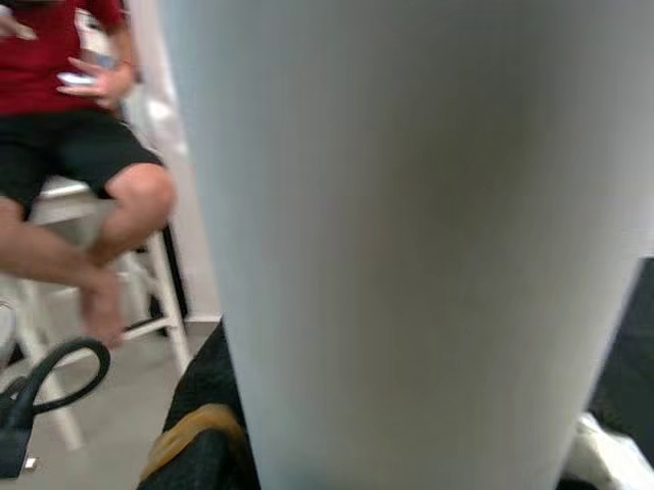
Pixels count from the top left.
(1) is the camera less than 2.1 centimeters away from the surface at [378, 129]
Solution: no
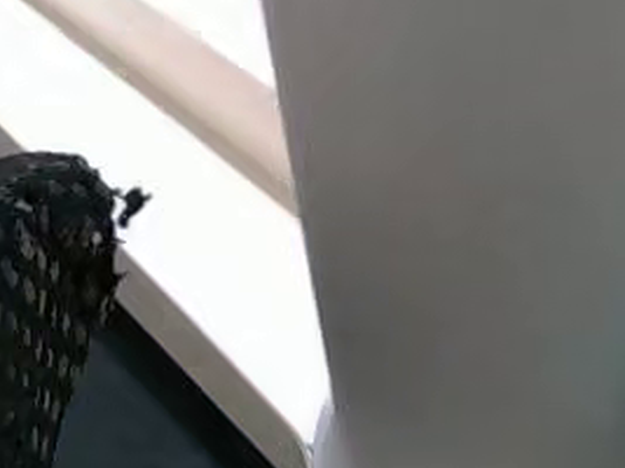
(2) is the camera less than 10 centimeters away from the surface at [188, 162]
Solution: no
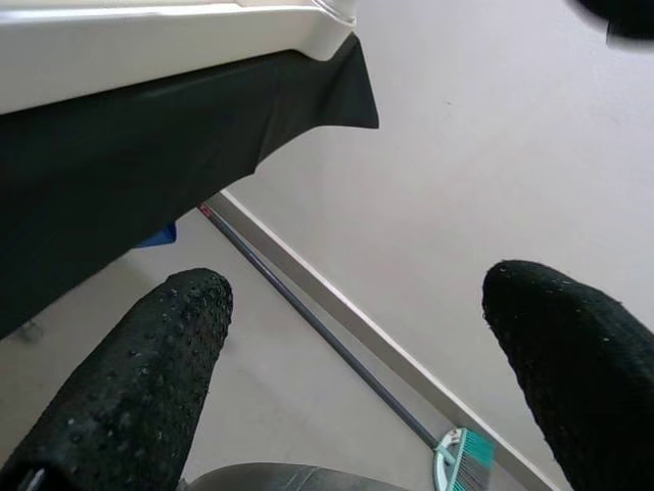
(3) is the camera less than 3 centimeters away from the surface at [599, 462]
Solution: no
